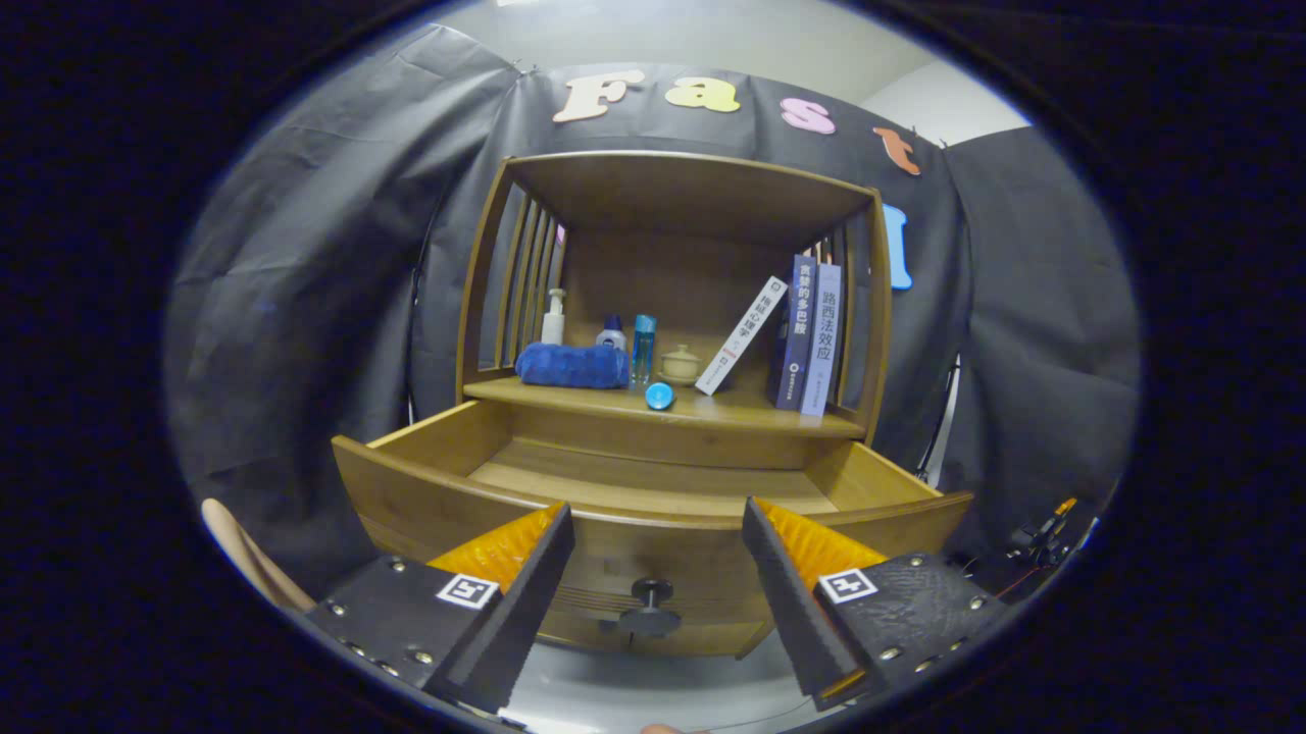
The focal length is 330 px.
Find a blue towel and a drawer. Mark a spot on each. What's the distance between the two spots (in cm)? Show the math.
Blue towel: at (559, 365), depth ≈ 45.9 cm
Drawer: at (473, 467), depth ≈ 37.2 cm
Difference across the image ≈ 18.3 cm
Depth difference = 45.9 − 37.2 = 8.7 cm
Straight-line distance = √(difference across the image² + depth difference²) = √(18.3² + 8.7²) = 20.3 cm
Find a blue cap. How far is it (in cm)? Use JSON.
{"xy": [659, 396], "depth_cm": 38.6}
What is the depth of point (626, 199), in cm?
51.6
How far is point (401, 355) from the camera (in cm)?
58.9
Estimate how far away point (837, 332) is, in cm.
45.5
